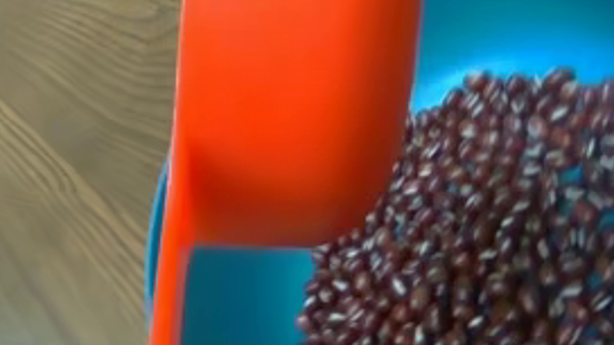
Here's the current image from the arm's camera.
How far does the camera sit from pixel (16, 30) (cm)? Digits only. 61.7
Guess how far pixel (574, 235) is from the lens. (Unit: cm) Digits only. 21.4
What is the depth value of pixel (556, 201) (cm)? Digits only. 22.2
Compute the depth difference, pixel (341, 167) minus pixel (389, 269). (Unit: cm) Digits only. -14.2
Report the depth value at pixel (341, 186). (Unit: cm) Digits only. 9.9
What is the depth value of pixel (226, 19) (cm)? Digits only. 9.2
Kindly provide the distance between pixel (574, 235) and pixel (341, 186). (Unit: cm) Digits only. 13.4
